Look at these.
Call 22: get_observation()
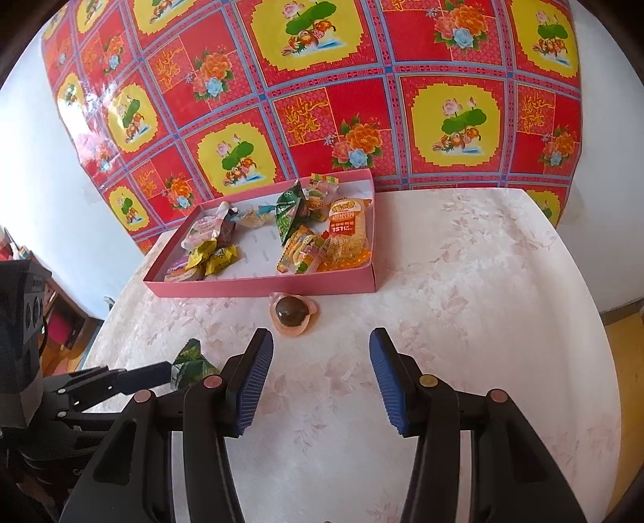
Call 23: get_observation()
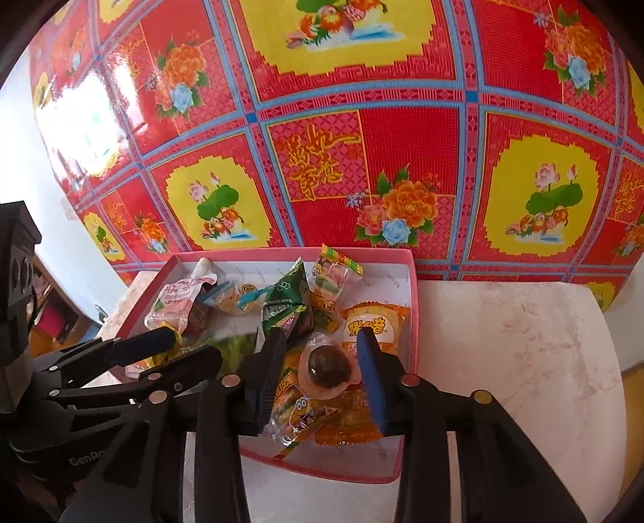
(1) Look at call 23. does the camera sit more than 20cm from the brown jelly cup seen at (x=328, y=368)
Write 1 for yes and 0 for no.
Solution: 0
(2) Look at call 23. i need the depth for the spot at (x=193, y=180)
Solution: 19cm
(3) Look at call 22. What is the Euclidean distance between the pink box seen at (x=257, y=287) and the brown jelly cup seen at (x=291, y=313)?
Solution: 4cm
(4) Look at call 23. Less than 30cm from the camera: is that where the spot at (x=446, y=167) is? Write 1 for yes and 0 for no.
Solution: 1
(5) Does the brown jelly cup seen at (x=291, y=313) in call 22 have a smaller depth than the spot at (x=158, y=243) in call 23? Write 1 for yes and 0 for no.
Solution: 1
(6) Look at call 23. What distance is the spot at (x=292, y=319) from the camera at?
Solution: 16cm
